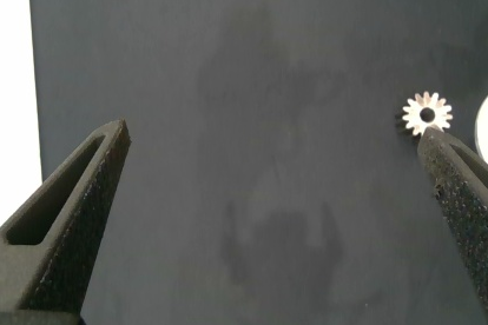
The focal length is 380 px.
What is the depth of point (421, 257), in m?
0.413
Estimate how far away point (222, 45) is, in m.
0.465
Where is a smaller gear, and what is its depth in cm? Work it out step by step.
Location: (427, 111)
Edge pixels: (402, 118), (450, 107)
Apparent size = sqrt((450 - 402)^2 + (118 - 107)^2) = 49 px
Actual size ≈ 5.0 cm
Depth = focal length * actual size / apparent size = 380 * 5.0 / 49 = 38.8 cm
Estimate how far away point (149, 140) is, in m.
0.460
